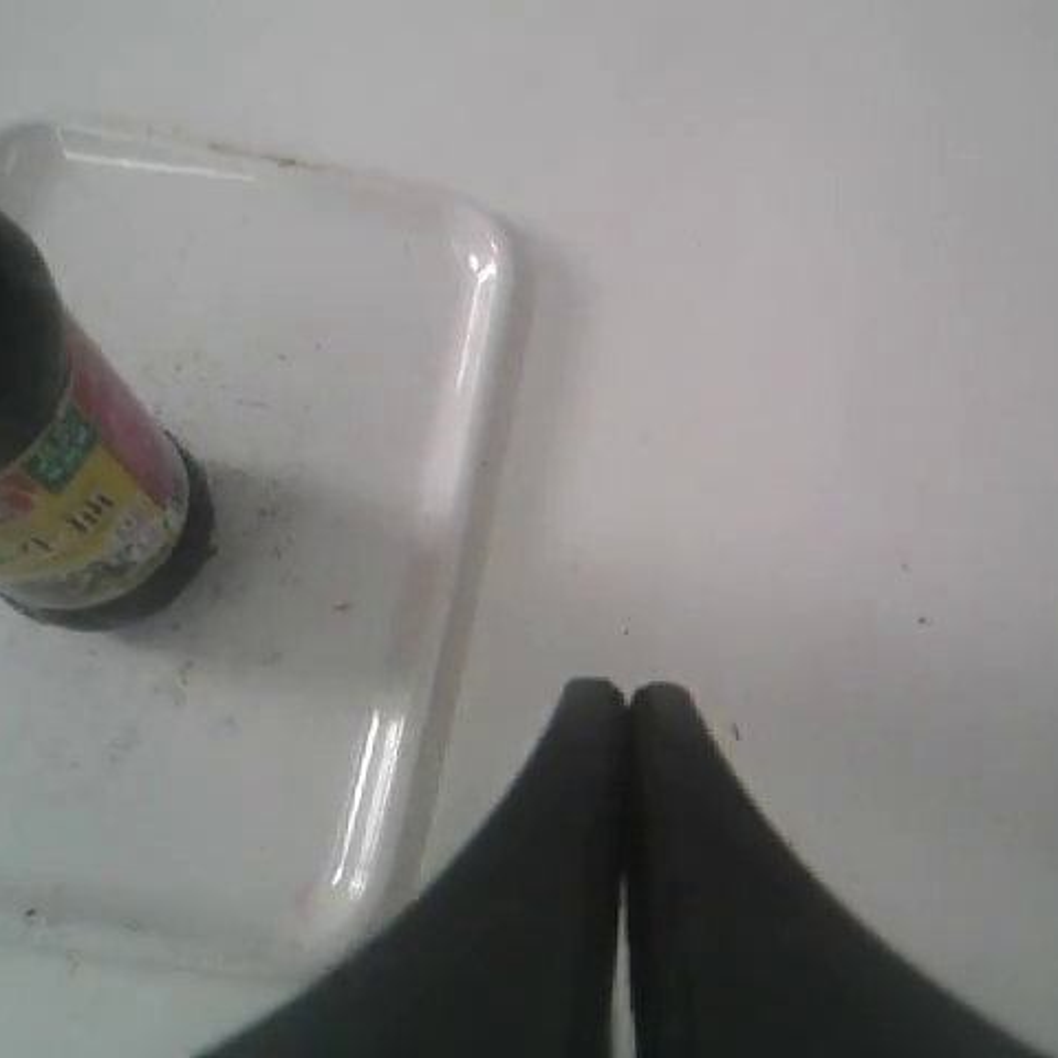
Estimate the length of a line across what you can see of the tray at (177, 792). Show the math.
True size ≈ 27.5 cm
Edges: (147, 958), (248, 154)
Size in the image = √((248 - 147)² + (958 - 154)²) = 810 px
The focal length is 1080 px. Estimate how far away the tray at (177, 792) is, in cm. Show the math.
Depth = focal length × true size / size in the image = 1080 × 27.5 / 810 = 36.7 cm
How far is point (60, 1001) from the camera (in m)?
0.31
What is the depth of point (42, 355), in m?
0.22
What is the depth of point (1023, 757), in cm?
37.1
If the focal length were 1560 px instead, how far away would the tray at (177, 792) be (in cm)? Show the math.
Depth = focal length × true size / size in the image = 1560 × 27.5 / 810 = 53.0 cm
